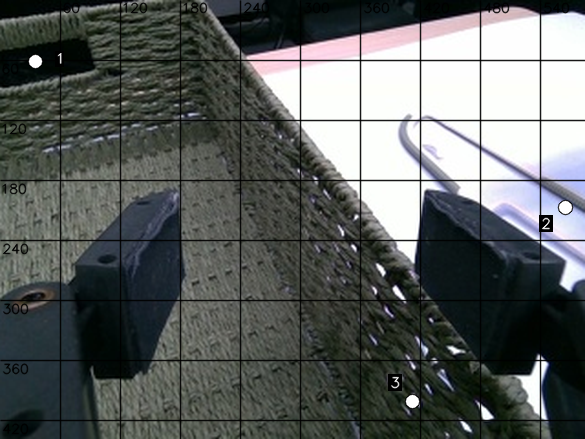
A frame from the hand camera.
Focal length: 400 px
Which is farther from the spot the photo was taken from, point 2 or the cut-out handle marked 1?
The cut-out handle marked 1
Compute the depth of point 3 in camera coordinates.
About 14.8 centimeters
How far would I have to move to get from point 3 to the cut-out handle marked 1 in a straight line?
About 156.4 centimeters
